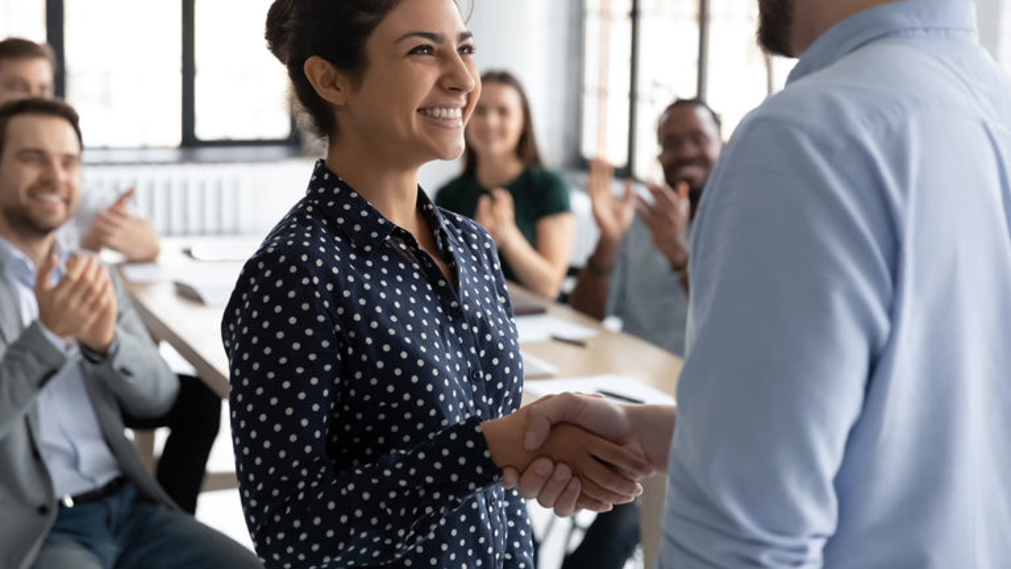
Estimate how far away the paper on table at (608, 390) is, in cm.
246.1
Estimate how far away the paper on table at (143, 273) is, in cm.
359.4
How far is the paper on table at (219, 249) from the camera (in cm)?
411.9
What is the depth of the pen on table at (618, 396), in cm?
236.9
